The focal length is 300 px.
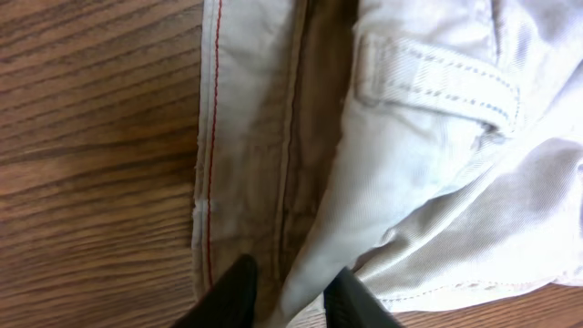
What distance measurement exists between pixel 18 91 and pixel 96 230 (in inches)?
2.40

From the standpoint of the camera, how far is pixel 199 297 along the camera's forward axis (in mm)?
139

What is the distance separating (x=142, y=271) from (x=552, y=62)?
0.651 feet

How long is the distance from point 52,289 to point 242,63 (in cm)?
12.8

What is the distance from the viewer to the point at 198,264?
0.136 m

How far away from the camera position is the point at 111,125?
0.117 metres

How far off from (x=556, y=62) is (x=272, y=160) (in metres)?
0.126

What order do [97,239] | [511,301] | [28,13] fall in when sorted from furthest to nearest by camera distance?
[511,301] > [97,239] > [28,13]

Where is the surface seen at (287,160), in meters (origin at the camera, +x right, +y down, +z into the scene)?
(-0.003, -0.002, 0.128)

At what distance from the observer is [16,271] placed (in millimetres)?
125

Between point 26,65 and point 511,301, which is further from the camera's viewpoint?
point 511,301

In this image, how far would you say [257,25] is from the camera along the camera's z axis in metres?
0.116

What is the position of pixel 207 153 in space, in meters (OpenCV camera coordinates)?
(-0.036, -0.005, 0.125)

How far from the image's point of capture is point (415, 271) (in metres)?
0.129

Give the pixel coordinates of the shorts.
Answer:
[428, 182]

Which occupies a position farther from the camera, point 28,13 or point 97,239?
point 97,239

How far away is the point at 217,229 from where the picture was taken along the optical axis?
5.21 inches

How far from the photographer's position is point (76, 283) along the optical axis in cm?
12.9
